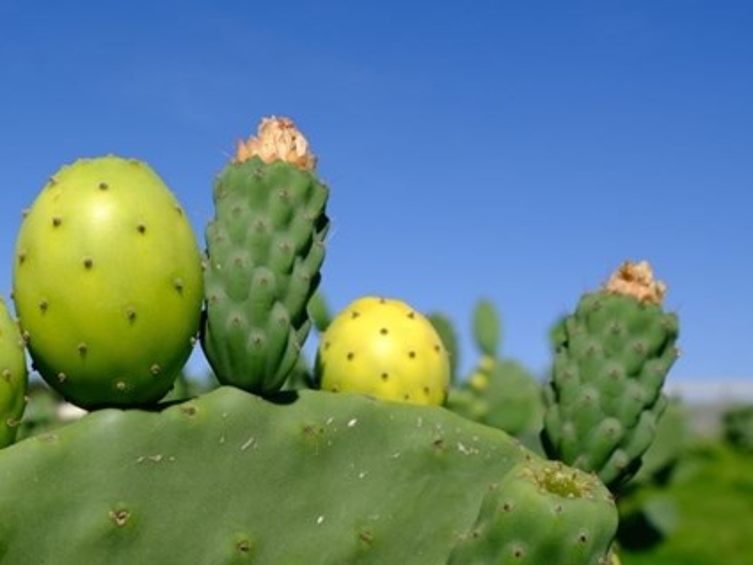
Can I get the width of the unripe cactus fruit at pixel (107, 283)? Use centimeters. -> It's about 5.0 cm across.
